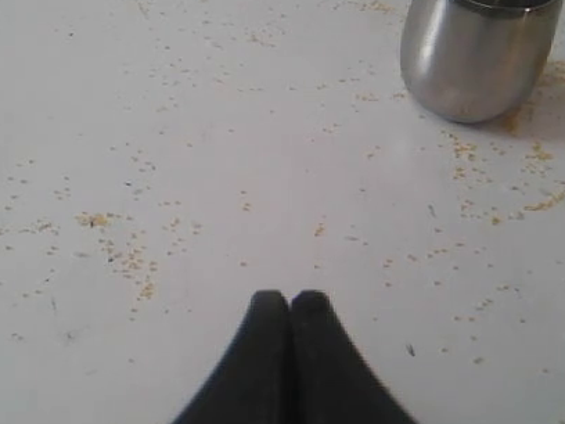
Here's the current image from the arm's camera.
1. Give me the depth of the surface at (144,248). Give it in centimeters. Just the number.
28.7
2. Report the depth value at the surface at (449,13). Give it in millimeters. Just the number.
312
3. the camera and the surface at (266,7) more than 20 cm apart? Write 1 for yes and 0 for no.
1
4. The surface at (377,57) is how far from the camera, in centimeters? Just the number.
39.4
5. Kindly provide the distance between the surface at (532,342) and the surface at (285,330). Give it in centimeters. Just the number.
19.6
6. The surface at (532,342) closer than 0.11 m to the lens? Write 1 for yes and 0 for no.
0
